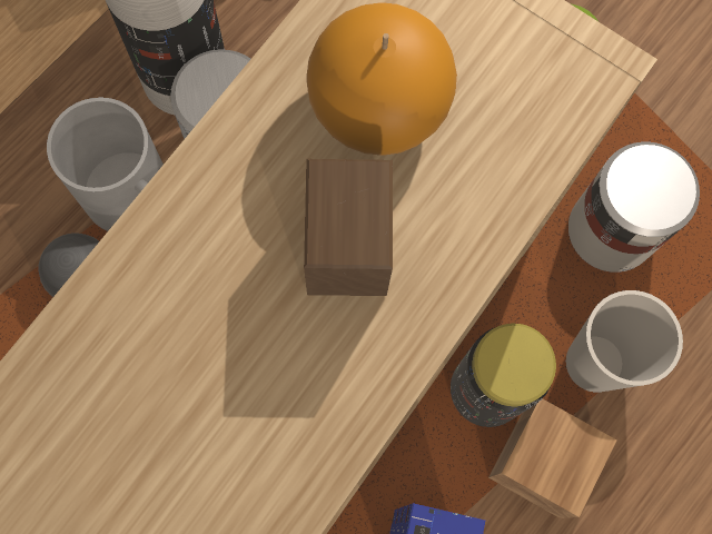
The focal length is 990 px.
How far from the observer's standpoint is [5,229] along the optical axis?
32.29 inches

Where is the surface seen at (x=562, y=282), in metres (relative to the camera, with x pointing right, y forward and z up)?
(0.171, 0.818, -0.012)

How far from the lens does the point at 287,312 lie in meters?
0.47

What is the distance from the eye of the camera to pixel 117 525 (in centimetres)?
44.1

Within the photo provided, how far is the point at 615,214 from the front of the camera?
0.72 meters

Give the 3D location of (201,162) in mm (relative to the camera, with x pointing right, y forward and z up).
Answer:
(-76, 487, 51)

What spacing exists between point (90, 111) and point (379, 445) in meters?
0.42

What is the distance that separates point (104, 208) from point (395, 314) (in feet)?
1.19

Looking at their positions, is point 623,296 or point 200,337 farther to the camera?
point 623,296

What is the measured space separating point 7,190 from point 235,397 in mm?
458

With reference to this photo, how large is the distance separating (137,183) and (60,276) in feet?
0.32

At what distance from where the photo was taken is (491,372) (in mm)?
664

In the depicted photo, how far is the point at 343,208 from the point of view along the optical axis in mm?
427

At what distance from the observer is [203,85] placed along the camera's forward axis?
738 millimetres

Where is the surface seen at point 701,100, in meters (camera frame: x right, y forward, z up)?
(0.302, 0.863, 0.145)

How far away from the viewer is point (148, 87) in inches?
32.04

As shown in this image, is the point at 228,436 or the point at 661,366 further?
the point at 661,366

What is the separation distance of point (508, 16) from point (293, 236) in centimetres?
16.2

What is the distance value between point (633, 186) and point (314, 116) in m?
0.32

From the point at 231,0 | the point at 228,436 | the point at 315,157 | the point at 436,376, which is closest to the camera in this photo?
the point at 228,436

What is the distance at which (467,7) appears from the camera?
1.679 feet

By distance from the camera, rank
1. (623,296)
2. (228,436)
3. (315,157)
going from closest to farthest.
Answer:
1. (228,436)
2. (315,157)
3. (623,296)
